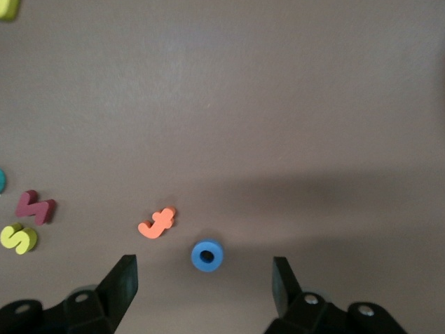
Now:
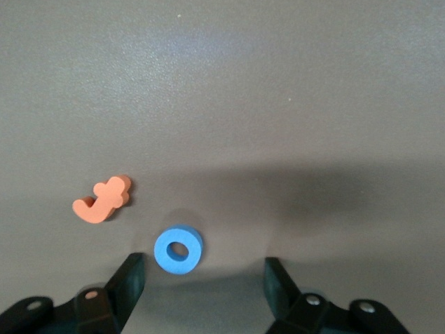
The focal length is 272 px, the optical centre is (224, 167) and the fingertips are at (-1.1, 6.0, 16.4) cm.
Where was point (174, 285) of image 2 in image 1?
[204, 280]
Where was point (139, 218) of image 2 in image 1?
[181, 235]
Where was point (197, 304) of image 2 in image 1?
[220, 293]
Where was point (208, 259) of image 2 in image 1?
[227, 261]
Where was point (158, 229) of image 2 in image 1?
[194, 241]
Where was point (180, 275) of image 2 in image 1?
[209, 272]
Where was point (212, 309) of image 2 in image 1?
[230, 295]
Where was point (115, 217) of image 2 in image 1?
[166, 234]
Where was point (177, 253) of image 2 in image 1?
[206, 257]
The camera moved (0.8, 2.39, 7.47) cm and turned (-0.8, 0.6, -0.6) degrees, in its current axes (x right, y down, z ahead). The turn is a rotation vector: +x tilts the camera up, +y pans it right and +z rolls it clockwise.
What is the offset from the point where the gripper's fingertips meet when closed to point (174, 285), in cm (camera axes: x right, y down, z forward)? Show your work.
Match in image 1: (204, 280)
Lens distortion: small
Corrected for the turn = (204, 280) rotated by (0.8, -0.6, 0.6) degrees = (200, 275)
Shift in x = 200 - 174 = 26 px
Pixels from centre = 200 - 224 = -24 px
Depth = (focal length * move right - pixels from centre * move ahead) / shift = (272 * 0.8 - (-24) * 7.47) / 26 = (217.6 - (-179.28)) / 26 = 396.88 / 26 = 15.3 cm
Right of the camera = (x - centre x) * depth / focal length = (174 - 224) * 15.3 / 272 = -2.8 cm
Down from the camera = (y - centre y) * depth / focal length = (285 - 167) * 15.3 / 272 = 6.6 cm
From the fingertips = (right, down, depth) - fingertips = (-2.8, 6.6, 15.3) - (-1.1, 6.0, 16.4) = (-1.7, 0.6, -1.1) cm
Would closing now pinch that exact spot? yes
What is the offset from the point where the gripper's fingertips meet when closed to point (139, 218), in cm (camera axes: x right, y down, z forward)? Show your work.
Match in image 1: (181, 235)
Lens distortion: small
Corrected for the turn = (181, 235) rotated by (0.8, -0.6, 0.6) degrees = (178, 231)
Shift in x = 178 - 139 = 39 px
Pixels from centre = 178 - 224 = -46 px
Depth = (focal length * move right - pixels from centre * move ahead) / shift = (272 * 0.8 - (-46) * 7.47) / 39 = (217.6 - (-343.62)) / 39 = 561.22 / 39 = 14.4 cm
Right of the camera = (x - centre x) * depth / focal length = (139 - 224) * 14.4 / 272 = -4.5 cm
Down from the camera = (y - centre y) * depth / focal length = (218 - 167) * 14.4 / 272 = 2.7 cm
From the fingertips = (right, down, depth) - fingertips = (-4.5, 2.7, 14.4) - (-1.1, 6.0, 16.4) = (-3.4, -3.3, -2.0) cm
Would closing now pinch that exact spot? no
